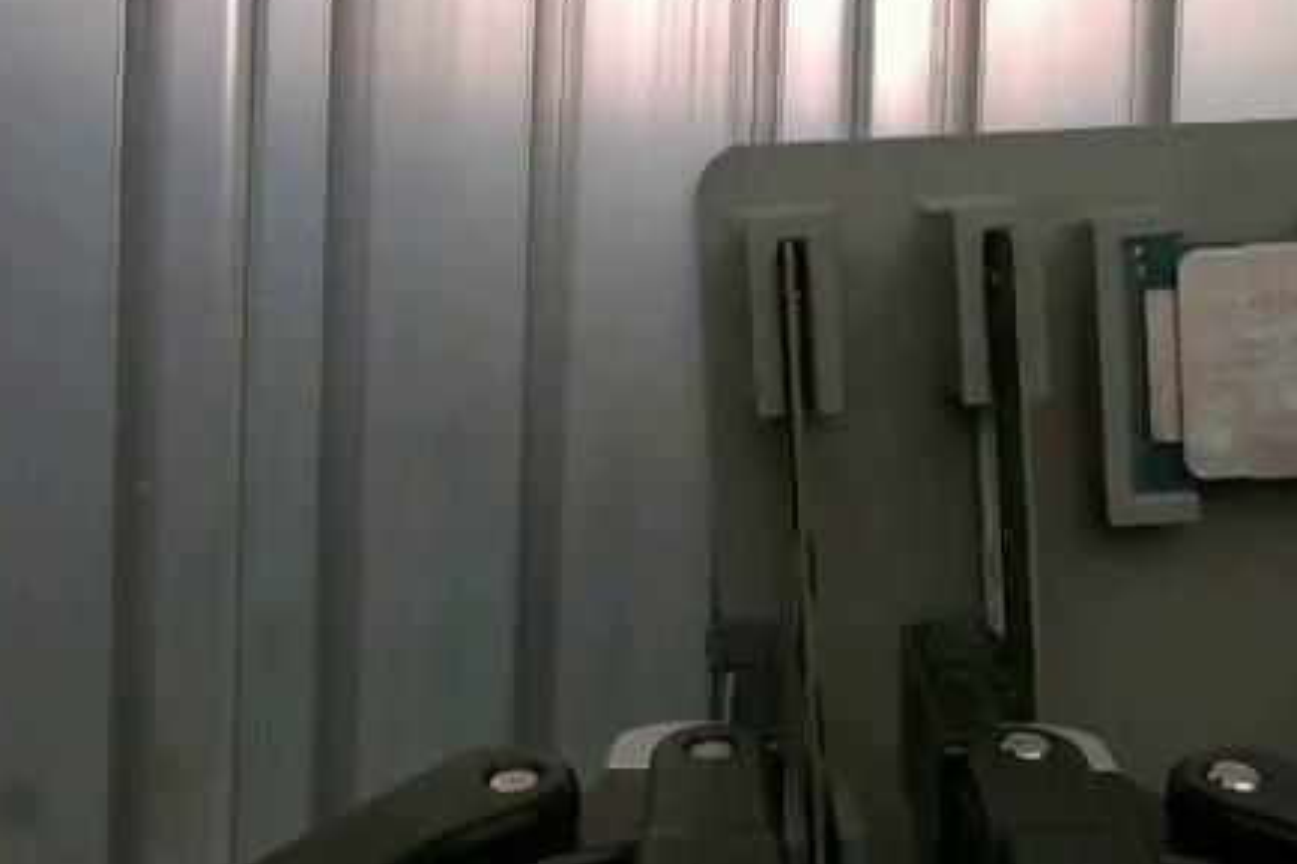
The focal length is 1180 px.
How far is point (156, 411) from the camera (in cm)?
23.0
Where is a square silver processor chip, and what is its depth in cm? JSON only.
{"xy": [1286, 324], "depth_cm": 21.7}
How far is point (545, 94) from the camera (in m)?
0.236
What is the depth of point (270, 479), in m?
0.231
